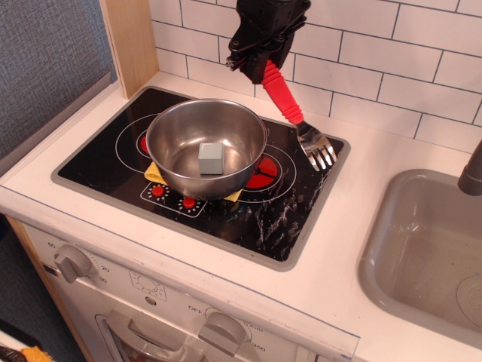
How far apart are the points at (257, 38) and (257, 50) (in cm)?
1.5
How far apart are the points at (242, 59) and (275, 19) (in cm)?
4.8
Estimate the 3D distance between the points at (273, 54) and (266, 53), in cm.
4.4
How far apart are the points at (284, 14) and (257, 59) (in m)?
0.047
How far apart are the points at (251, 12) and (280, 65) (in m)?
0.078
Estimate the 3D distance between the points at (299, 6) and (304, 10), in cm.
0.7
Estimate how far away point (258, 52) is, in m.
0.431
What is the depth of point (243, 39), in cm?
41.6
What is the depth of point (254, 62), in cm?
43.9
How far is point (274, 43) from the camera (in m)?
0.454
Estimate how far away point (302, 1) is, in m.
0.449
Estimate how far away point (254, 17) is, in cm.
42.1
